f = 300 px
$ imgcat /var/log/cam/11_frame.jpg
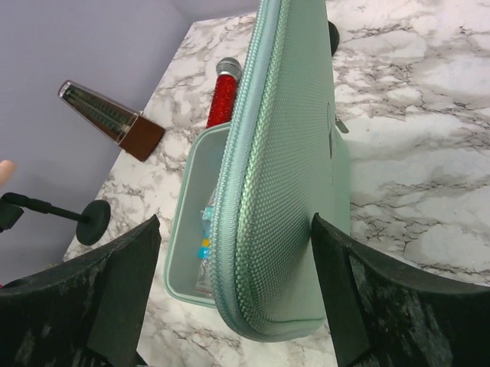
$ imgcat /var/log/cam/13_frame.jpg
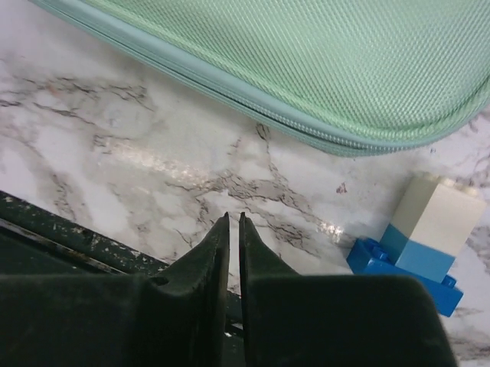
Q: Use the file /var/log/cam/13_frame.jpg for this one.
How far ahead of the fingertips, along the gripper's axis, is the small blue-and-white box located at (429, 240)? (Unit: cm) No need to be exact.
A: 1 centimetre.
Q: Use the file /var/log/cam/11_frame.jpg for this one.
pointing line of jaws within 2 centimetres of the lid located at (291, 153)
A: No.
